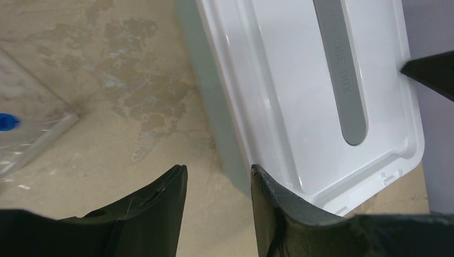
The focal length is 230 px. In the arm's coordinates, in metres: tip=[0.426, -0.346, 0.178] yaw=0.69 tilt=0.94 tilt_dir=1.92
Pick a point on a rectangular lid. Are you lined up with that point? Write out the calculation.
Rectangular lid: at (311, 55)
Spot straight below the gripper: (171, 154)
Offset right in the picture ≈ 0.077 m
Offset up in the picture ≈ 0.086 m
Picture right, in the arm's axes = (cos(yaw), sin(yaw)) = (cos(0.69), sin(0.69)) = (0.771, 0.637)
Picture up, in the arm's axes = (-sin(yaw), cos(yaw)) = (-0.637, 0.771)
Move = offset right · picture right + offset up · picture up = 0.077 · (0.771, 0.637) + 0.086 · (-0.637, 0.771) = (0.005, 0.115) m
Target = tip + move = (0.426, -0.346) + (0.005, 0.115) = (0.431, -0.231) m
Distance to move = √(0.005² + 0.115²) = 0.115 m
Lined up (within 0.02 m)? 0.115 ≥ 0.02, so no
